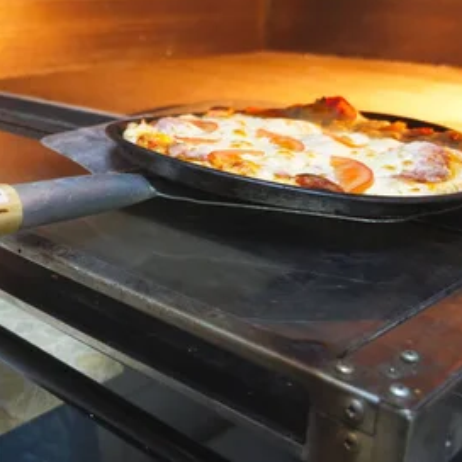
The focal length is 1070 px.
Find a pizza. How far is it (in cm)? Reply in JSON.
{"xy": [320, 148], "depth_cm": 84.8}
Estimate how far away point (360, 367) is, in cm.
57.5
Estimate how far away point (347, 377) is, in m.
0.566
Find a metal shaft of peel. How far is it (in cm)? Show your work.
Position in the image: (80, 197)
Endpoints: (22, 204), (152, 187)
Span in the image = sqrt((152 - 22)^2 + (204 - 187)^2) = 131 px
True span: about 8.5 cm
Depth = focal length * true span / span in the image = 1070 * 8.5 / 131 = 69.4 cm
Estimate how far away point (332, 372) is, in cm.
57.1
